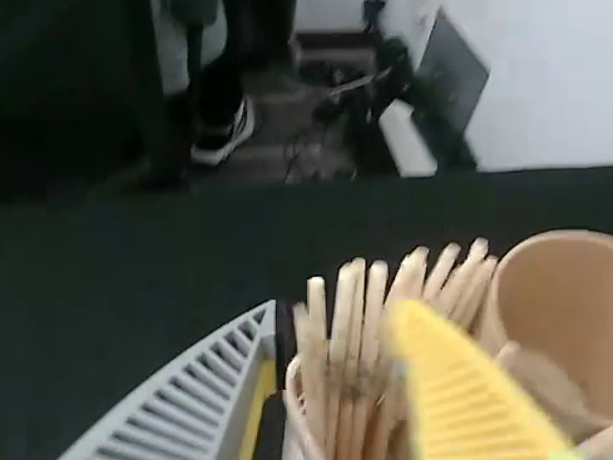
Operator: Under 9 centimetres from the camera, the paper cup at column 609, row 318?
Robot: No
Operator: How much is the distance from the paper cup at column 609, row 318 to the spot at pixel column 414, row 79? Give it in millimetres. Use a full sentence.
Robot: A straight line from the paper cup at column 609, row 318 to the spot at pixel column 414, row 79 would be 1127 millimetres long.
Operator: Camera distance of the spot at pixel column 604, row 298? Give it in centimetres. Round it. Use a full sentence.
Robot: The spot at pixel column 604, row 298 sits 22 centimetres from the camera.
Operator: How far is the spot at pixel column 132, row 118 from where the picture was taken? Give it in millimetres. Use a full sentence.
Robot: Measured from the camera, the spot at pixel column 132, row 118 is 713 millimetres away.
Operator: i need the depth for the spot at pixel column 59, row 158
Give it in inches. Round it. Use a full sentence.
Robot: The distance between the lens and the spot at pixel column 59, row 158 is 29 inches.
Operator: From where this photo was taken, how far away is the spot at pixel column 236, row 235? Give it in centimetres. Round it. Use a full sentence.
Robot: From the lens, the spot at pixel column 236, row 235 is about 43 centimetres away.
